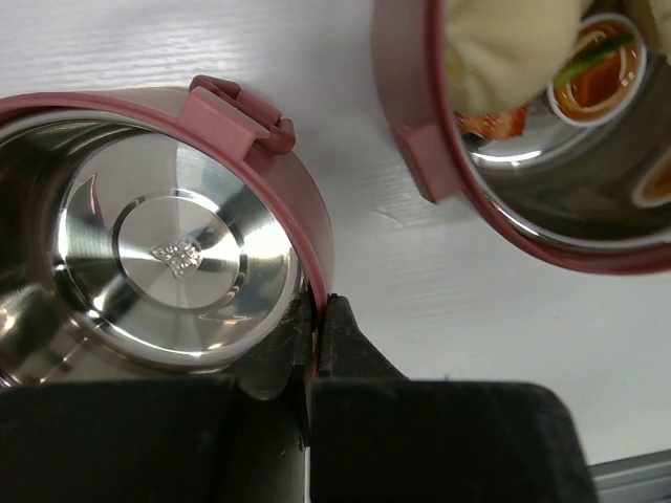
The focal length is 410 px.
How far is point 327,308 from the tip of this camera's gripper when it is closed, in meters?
0.03

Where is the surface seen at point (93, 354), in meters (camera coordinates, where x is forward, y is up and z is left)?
(0.171, -0.041, 0.103)

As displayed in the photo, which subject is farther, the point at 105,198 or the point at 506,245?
the point at 506,245

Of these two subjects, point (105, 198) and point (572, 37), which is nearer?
point (572, 37)

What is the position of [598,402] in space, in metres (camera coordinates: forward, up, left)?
(0.285, -0.102, -0.182)

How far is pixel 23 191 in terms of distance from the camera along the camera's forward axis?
140 millimetres

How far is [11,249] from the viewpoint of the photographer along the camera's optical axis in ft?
0.49

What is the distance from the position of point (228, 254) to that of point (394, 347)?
121 millimetres

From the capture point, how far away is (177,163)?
15.5 cm

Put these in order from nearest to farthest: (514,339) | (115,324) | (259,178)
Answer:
(259,178)
(115,324)
(514,339)

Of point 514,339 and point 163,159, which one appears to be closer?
point 163,159

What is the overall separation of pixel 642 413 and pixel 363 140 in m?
0.29

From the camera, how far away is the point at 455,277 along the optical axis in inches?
9.02

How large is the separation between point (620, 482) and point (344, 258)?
307 mm

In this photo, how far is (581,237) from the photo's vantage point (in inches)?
5.38

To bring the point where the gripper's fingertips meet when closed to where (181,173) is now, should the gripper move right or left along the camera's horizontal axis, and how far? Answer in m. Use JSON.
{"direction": "left", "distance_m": 0.054}

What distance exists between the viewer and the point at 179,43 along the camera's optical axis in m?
0.17

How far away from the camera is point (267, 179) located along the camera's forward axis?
0.10 meters

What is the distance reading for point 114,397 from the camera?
1.31 inches

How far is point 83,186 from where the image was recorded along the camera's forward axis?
154 millimetres

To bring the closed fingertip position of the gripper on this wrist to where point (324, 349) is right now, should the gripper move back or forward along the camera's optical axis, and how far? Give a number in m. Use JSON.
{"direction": "back", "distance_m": 0.056}

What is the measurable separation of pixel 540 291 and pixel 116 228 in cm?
22.4

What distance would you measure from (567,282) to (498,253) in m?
0.05

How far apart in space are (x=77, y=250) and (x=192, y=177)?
57 mm

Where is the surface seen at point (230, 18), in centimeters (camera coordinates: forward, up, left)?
(16.6, 9.8, 4.4)

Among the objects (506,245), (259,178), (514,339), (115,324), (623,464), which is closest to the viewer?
(259,178)

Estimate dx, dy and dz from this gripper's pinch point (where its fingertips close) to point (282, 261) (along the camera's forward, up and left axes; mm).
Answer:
(17, 15, 17)
